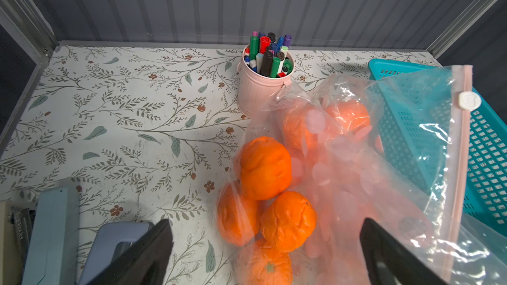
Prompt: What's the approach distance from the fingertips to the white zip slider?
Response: 0.092 m

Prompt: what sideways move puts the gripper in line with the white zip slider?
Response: right: 0.175 m

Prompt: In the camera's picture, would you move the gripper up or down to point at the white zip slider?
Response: up

